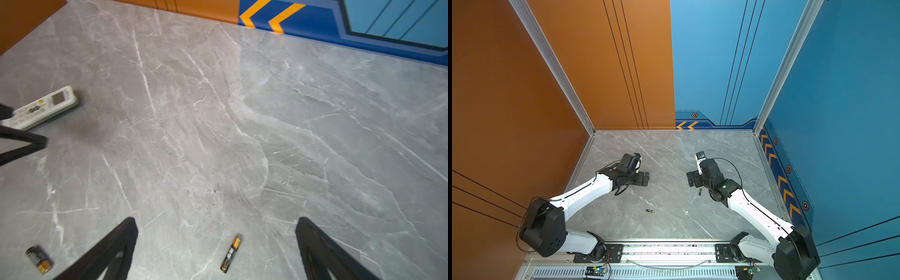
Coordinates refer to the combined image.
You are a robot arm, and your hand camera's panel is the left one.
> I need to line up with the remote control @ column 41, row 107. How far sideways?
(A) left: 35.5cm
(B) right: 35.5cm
(A) left: 35.5cm
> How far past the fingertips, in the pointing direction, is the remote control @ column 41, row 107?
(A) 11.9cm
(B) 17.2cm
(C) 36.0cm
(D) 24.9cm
(D) 24.9cm
